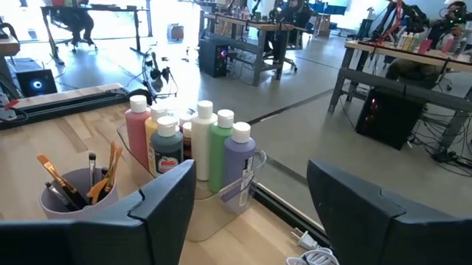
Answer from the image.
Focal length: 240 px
Question: As the camera sees it, are both 'the gripper isn't left of the cup at (54, 205)' and 'the cup at (54, 205) isn't right of the gripper' true?
Answer: yes

Question: After spinning the image a full circle, would the small pink bottle at (138, 113) lie right or left of centre?
Answer: left

Question: If a divider were set up midway between the purple bottle at (240, 143) and the cup at (54, 205), which compartment would the cup at (54, 205) end up in, from the camera's view: left or right?
Answer: left

Question: If I put my fingers on the right side of the purple bottle at (240, 143), from the camera's view, are they between the purple bottle at (240, 143) and the small pink bottle at (138, 113)?
Answer: no

Question: If the photo is trimmed a little at a time from the top, which of the cup at (54, 205) or the purple bottle at (240, 143) gets cut off first?
Answer: the purple bottle

